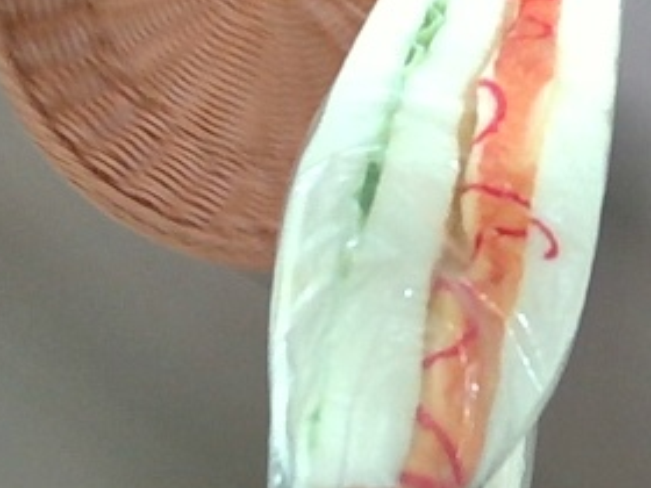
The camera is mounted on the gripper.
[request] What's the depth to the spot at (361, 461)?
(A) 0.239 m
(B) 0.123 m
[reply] (B)
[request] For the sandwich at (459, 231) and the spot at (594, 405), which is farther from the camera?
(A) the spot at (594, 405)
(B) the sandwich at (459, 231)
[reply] (A)
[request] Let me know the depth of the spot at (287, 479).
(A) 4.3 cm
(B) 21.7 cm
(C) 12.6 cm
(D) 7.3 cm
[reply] (C)
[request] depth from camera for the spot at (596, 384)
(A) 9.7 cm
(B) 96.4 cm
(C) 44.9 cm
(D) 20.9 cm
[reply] (C)
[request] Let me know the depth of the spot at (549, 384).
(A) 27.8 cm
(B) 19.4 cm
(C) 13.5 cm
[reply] (C)
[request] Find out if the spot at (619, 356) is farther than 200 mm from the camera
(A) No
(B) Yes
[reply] (B)
